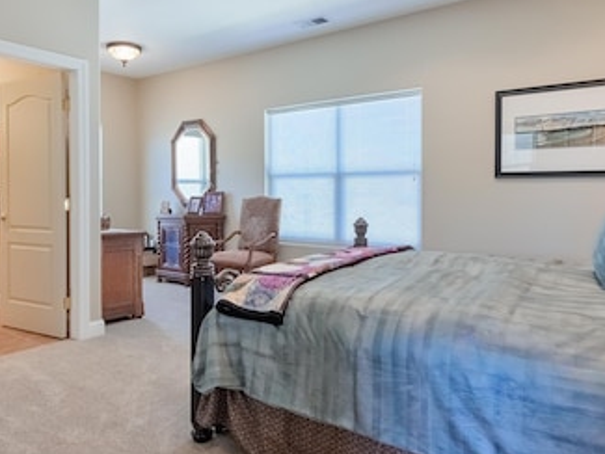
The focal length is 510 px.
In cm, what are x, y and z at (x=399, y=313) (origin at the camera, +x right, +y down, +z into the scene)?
(32, 30, 180)

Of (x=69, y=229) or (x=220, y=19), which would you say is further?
(x=220, y=19)

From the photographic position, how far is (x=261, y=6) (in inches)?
172

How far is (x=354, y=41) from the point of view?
5.00m

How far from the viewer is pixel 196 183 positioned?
6436 millimetres

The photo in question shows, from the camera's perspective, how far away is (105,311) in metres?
4.24

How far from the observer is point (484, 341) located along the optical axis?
1.60 metres

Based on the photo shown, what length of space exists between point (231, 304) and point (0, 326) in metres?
3.10

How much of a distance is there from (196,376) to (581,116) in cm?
334

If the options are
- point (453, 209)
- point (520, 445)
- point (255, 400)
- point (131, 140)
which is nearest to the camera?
point (520, 445)

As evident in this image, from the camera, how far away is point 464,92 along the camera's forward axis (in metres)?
4.38

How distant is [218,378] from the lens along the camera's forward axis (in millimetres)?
2123

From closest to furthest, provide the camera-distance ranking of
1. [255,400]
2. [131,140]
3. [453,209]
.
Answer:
[255,400], [453,209], [131,140]

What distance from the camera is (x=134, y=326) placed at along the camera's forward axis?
420cm

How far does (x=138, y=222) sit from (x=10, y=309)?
306 centimetres

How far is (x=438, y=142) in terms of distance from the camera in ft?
14.9

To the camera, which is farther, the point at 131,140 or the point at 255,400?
the point at 131,140

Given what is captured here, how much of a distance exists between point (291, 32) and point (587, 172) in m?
2.94

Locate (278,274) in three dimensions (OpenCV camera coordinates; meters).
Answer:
(-0.11, 0.21, 2.24)

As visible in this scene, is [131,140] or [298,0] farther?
[131,140]

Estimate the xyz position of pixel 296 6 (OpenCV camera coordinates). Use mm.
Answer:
(-62, -1898, 4383)

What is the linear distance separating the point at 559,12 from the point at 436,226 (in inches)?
73.4

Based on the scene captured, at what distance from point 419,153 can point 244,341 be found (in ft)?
10.2
